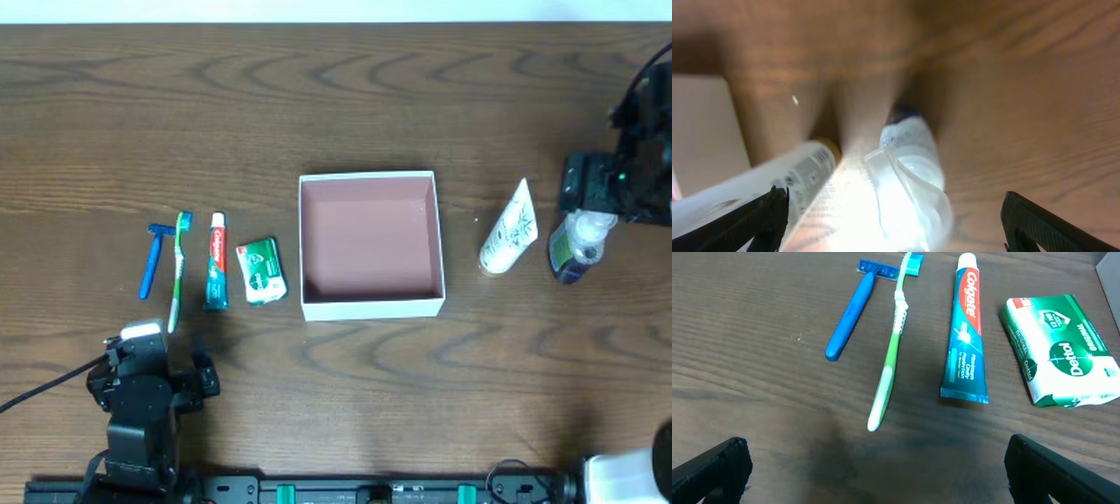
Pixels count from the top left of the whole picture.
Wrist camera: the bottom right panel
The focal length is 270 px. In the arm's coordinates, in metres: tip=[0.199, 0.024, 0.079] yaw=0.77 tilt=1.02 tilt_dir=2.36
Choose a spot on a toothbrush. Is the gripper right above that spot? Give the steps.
Toothbrush: pixel (892, 347)
Going straight down, the gripper lands at: (871, 484)
Offset right in the picture ≈ 0.015 m
Offset up in the picture ≈ 0.101 m
Picture right, in the arm's axes = (cos(yaw), sin(yaw)) = (cos(0.77), sin(0.77)) = (0.718, 0.696)
Picture up, in the arm's axes = (-sin(yaw), cos(yaw)) = (-0.696, 0.718)
Move = offset right · picture right + offset up · picture up = 0.015 · (0.718, 0.696) + 0.101 · (-0.696, 0.718) = (-0.060, 0.083) m
Target = tip + move = (0.199, 0.024) + (-0.060, 0.083) = (0.139, 0.107) m
Distance to move = √((-0.060)² + 0.083²) = 0.102 m
Lined up (within 0.02 m)? 0.102 ≥ 0.02, so no
